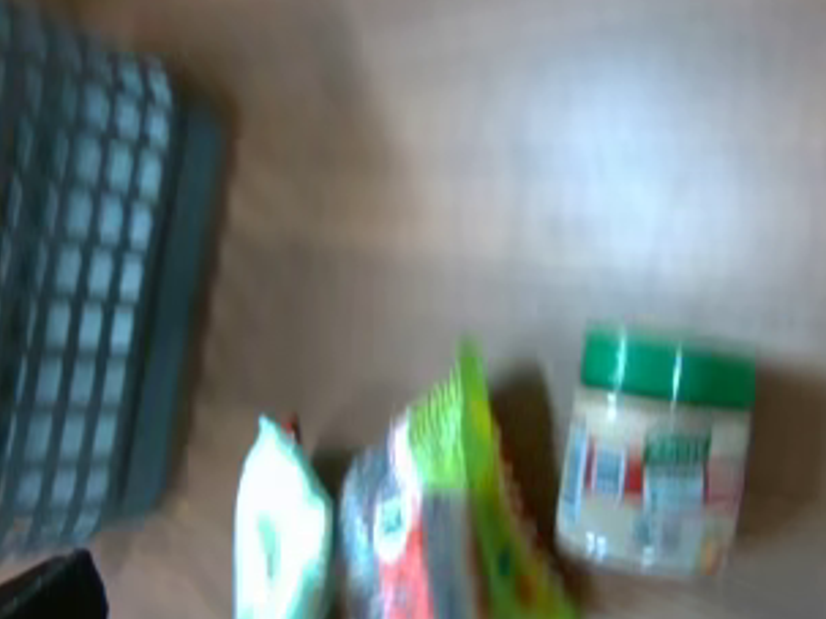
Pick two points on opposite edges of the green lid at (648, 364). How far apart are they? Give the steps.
Real size ≈ 6.1 cm
Edges: (585, 354), (754, 382)
Apparent size = √((754 − 585)² + (382 − 354)²) = 171 px
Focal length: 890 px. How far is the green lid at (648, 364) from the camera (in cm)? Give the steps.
Depth = focal length × real size ÷ apparent size = 890 × 6.1 ÷ 171 = 31.7 cm
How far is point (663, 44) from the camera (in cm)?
40.5
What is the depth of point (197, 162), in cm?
64.0
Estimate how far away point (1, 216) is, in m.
0.525
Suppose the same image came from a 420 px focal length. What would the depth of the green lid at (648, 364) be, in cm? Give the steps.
Depth = focal length × real size ÷ apparent size = 420 × 6.1 ÷ 171 = 15.0 cm
